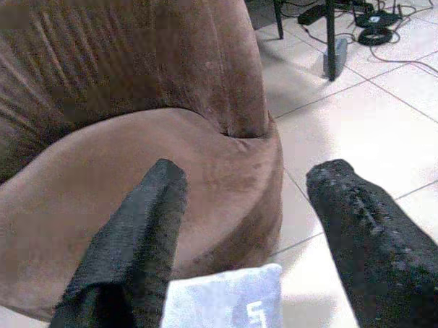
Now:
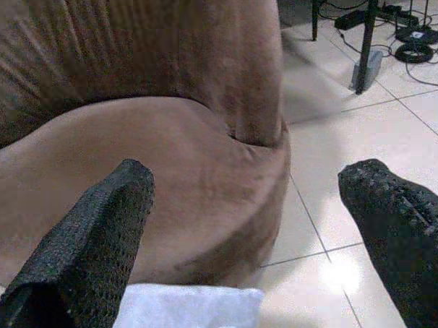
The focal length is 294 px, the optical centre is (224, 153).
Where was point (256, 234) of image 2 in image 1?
[263, 219]
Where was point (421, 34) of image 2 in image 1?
[378, 18]
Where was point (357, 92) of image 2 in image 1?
[330, 79]
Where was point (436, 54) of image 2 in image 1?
[395, 34]
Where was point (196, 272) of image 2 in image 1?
[215, 263]
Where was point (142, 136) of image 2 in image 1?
[139, 148]
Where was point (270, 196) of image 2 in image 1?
[270, 181]
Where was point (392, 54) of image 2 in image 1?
[356, 40]
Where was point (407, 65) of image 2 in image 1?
[371, 48]
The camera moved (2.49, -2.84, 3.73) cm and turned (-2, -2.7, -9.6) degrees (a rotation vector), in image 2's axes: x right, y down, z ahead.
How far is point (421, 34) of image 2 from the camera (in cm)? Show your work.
Same point in image 1: (378, 18)
Lens distortion: small
Corrected for the turn = (378, 18) rotated by (2, 2.7, 9.6) degrees = (421, 32)
Disparity in y = 32 - 34 = -2 px, too small to triangulate
Estimated depth ~ 144.9 cm
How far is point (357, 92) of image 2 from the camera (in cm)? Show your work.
Same point in image 1: (330, 79)
Lens distortion: small
Corrected for the turn = (330, 79) rotated by (2, 2.7, 9.6) degrees = (359, 87)
Disparity in y = 87 - 92 = -5 px, too small to triangulate
Estimated depth ~ 127.1 cm
